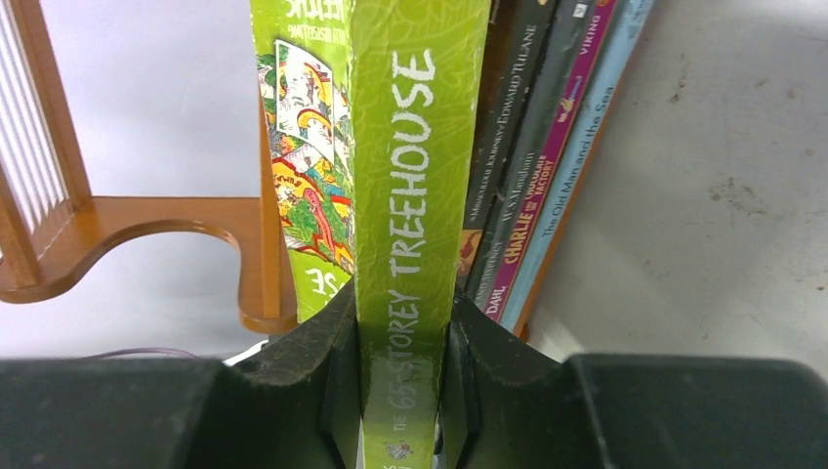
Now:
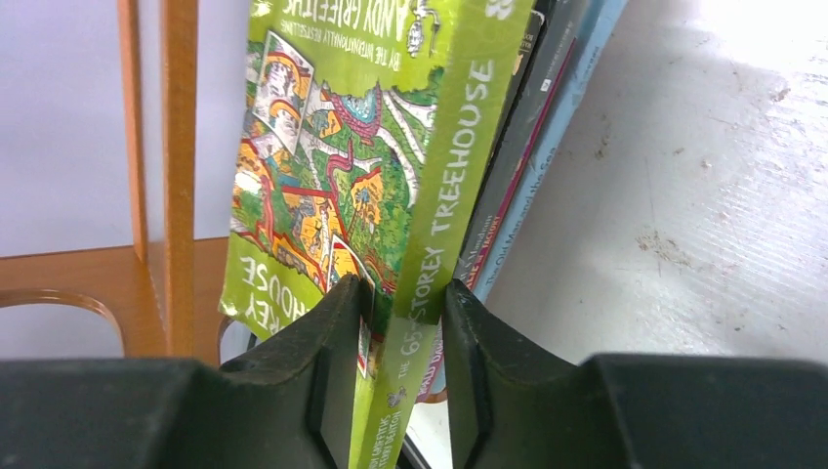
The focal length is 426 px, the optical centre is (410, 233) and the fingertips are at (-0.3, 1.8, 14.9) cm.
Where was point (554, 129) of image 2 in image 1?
[611, 65]
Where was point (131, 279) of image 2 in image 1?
[255, 221]
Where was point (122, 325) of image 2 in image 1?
[243, 253]
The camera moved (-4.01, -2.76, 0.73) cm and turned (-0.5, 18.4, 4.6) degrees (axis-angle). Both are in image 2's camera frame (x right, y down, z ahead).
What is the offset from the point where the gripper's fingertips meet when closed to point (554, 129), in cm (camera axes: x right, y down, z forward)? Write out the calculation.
In image 1: (611, 65)
Lens distortion: small
With the camera's turn undone = (611, 65) rotated by (0.5, -18.4, -4.6) degrees = (449, 66)
Parallax in x = 449 - 554 = -105 px
Pixels from centre = 449 - 410 = 39 px
Depth = (focal length * move right - pixels from centre * move ahead) / parallax = (426 * (-4.01) - 39 * 0.73) / (-105) = (-1708.26 - 28.47) / (-105) = -1736.73 / (-105) = 16.5 cm
Right of the camera = (x - centre x) * depth / focal length = (554 - 410) * 16.5 / 426 = 5.6 cm
Down from the camera = (y - centre y) * depth / focal length = (129 - 233) * 16.5 / 426 = -4.0 cm
From the fingertips = (right, down, depth) - fingertips = (5.6, -4.0, 16.5) - (-0.3, 1.8, 14.9) = (5.9, -5.8, 1.6) cm
Between the fingers? no
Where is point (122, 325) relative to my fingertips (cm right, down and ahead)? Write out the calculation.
In image 1: (243, 253)
Lens distortion: small
With the camera's turn undone = (243, 253) rotated by (0.5, -18.4, -4.6) degrees = (58, 276)
Parallax in x = 58 - 122 = -64 px
Pixels from centre = 58 - 410 = -352 px
Depth = (focal length * move right - pixels from centre * move ahead) / parallax = (426 * (-4.01) - (-352) * 0.73) / (-64) = (-1708.26 - (-256.96)) / (-64) = -1451.3 / (-64) = 22.7 cm
Right of the camera ≈ -15.6 cm
Down from the camera ≈ 5.0 cm
From the fingertips = (right, down, depth) - fingertips = (-15.6, 5.0, 22.7) - (-0.3, 1.8, 14.9) = (-15.3, 3.2, 7.8) cm
Between the fingers? no
